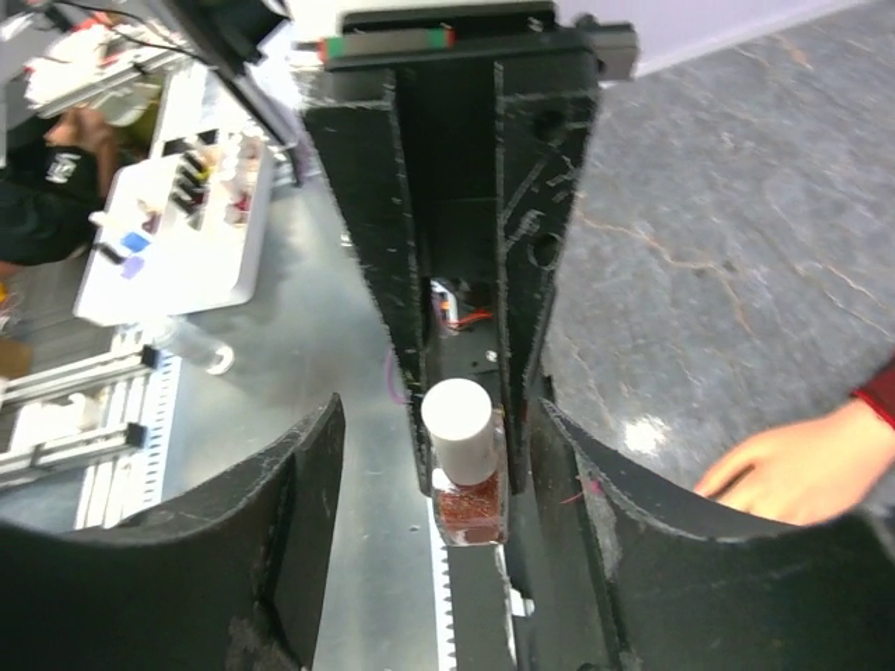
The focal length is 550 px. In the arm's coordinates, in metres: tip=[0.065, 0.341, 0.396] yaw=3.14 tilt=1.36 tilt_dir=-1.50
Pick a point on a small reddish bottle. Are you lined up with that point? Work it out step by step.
Small reddish bottle: pixel (462, 420)
Spot straight below the gripper: (587, 553)
Gap right in the picture: about 0.013 m (measured in the arm's xy plane; from this camera angle, the point appears left of the landing spot)
Gap up in the picture: about -0.010 m (measured in the arm's xy plane; from this camera angle, the point appears above the landing spot)
Picture right, in the arm's axes = (cos(yaw), sin(yaw)) = (cos(3.14), sin(3.14)) = (-1.000, 0.002)
Picture up, in the arm's axes = (-sin(yaw), cos(yaw)) = (-0.002, -1.000)
Move = gap right * picture right + gap up * picture up = 0.013 * (-1.000, 0.002) + (-0.010) * (-0.002, -1.000) = (-0.013, 0.010) m
Target = tip + move = (0.065, 0.341) + (-0.013, 0.010) = (0.052, 0.351) m
Length of the move = sqrt((-0.013)^2 + 0.010^2) = 0.016 m
Lined up (within 0.02 m)? 0.016 < 0.02, so yes
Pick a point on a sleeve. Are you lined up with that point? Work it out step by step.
Sleeve: pixel (877, 392)
Spot straight below the gripper: (587, 553)
Gap right in the picture: about 0.230 m
Gap up in the picture: about 0.095 m
Picture right, in the arm's axes = (cos(yaw), sin(yaw)) = (cos(3.14), sin(3.14)) = (-1.000, 0.002)
Picture up, in the arm's axes = (-sin(yaw), cos(yaw)) = (-0.002, -1.000)
Move = gap right * picture right + gap up * picture up = 0.230 * (-1.000, 0.002) + 0.095 * (-0.002, -1.000) = (-0.230, -0.095) m
Target = tip + move = (0.065, 0.341) + (-0.230, -0.095) = (-0.165, 0.246) m
Length of the move = sqrt((-0.230)^2 + (-0.095)^2) = 0.249 m
Lined up (within 0.02 m)? 0.249 >= 0.02, so no
